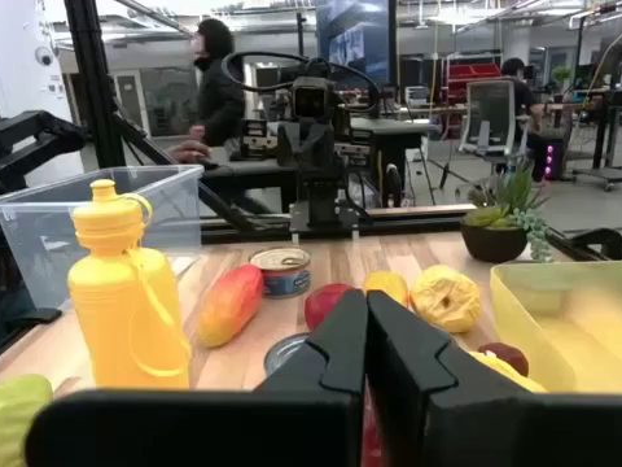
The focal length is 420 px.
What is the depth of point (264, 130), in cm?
59.5
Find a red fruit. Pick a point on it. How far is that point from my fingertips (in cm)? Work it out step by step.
Where the fingertips would meet: at (364, 309), depth ~ 10.9 cm
Red fruit: at (319, 304), depth ~ 42.1 cm
Forward = object depth - fingertip depth = 42.1 - 10.9 = 31.2 cm
Right of the fingertips ~ -1.5 cm
Down from the fingertips ~ 4.8 cm
Total distance = sqrt(forward**2 + right**2 + down**2) = sqrt(31.2**2 + (-1.5)**2 + 4.8**2) = 31.6 cm
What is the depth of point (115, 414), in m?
0.035
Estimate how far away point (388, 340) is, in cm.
8.0
